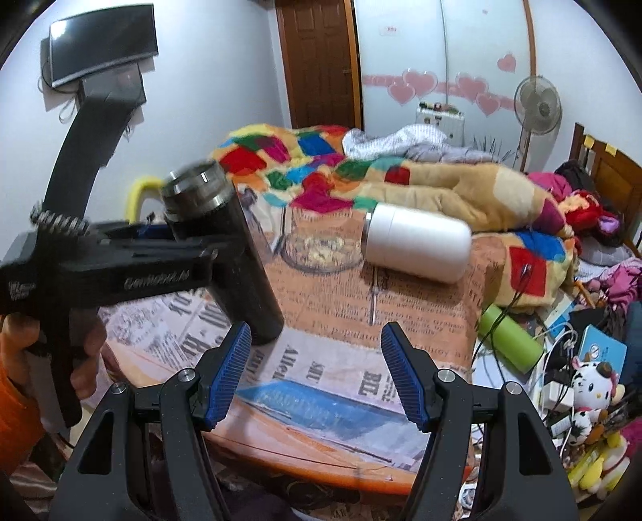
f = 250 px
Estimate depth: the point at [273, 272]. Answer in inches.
14.5 in
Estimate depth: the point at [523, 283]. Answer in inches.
15.4 in
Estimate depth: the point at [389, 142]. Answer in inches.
35.2 in
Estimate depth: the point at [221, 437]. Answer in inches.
8.1 in
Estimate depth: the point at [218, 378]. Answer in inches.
2.9 in
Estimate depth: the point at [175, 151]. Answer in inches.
53.3 in
